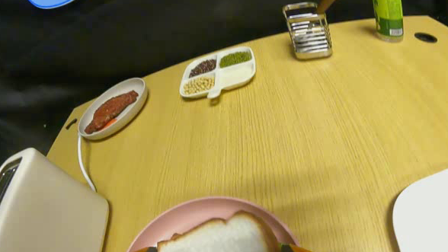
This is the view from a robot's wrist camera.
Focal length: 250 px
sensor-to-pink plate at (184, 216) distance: 264 mm
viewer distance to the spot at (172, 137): 418 mm
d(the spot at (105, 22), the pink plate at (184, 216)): 616 mm
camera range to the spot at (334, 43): 484 mm
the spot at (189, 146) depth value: 383 mm
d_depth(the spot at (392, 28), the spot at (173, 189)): 65 mm
